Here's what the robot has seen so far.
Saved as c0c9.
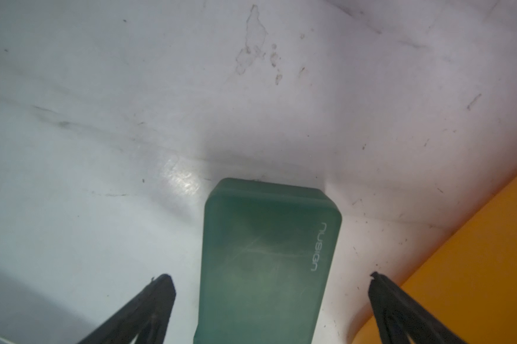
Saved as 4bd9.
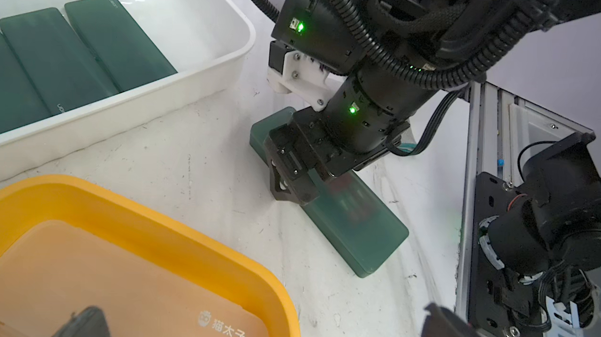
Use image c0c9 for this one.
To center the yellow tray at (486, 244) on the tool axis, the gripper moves 119 millimetres right and 4 millimetres up.
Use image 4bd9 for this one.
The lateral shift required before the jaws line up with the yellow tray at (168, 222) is 79 millimetres left.
